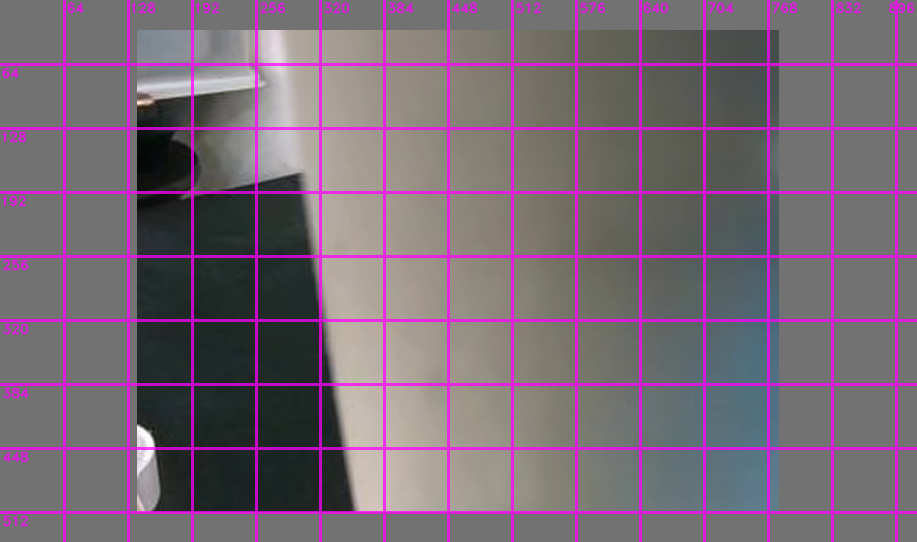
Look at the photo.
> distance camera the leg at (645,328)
5.1cm
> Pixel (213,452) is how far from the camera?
40.1cm
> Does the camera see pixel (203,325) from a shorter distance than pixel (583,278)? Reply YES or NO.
NO
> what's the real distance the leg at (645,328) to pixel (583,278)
0.6cm
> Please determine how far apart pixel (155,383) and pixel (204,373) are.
3.0cm
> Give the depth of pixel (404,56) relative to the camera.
5.4cm
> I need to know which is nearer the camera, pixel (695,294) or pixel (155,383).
Pixel (695,294)
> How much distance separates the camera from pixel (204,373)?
46.3cm
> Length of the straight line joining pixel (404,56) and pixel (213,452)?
39.1cm
